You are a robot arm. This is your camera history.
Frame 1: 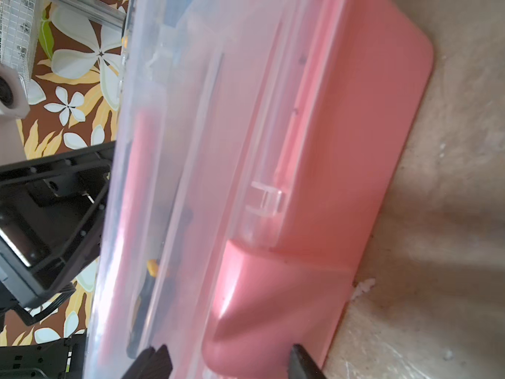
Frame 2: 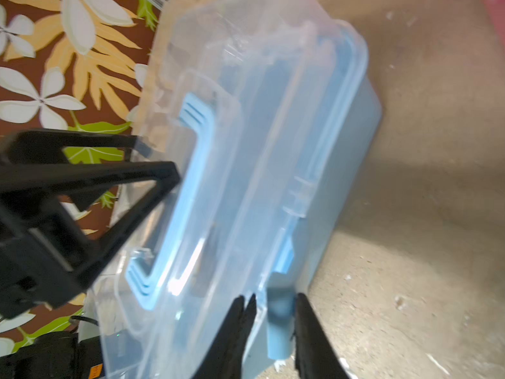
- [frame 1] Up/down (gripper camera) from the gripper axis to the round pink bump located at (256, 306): up
